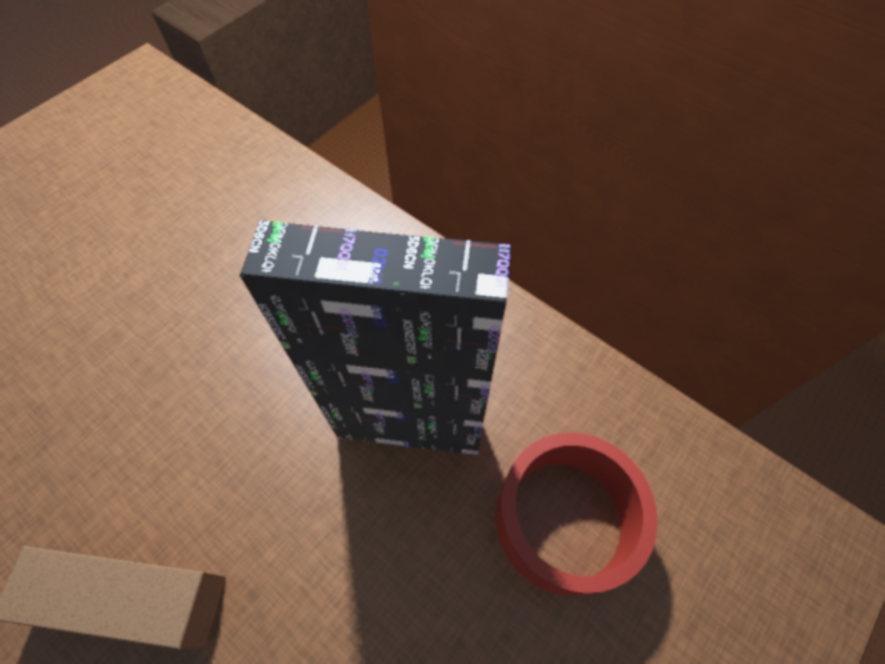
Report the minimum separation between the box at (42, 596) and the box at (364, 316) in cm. 11.2
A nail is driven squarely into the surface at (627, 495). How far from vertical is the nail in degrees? 90
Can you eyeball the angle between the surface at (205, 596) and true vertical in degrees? 0
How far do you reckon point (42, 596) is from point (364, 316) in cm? 26.9
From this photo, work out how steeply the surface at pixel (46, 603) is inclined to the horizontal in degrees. 0
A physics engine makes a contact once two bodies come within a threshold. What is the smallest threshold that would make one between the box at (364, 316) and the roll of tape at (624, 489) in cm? 2.6
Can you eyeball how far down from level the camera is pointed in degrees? 62
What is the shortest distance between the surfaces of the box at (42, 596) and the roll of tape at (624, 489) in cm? 18.0
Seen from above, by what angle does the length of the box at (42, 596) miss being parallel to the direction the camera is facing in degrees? 82
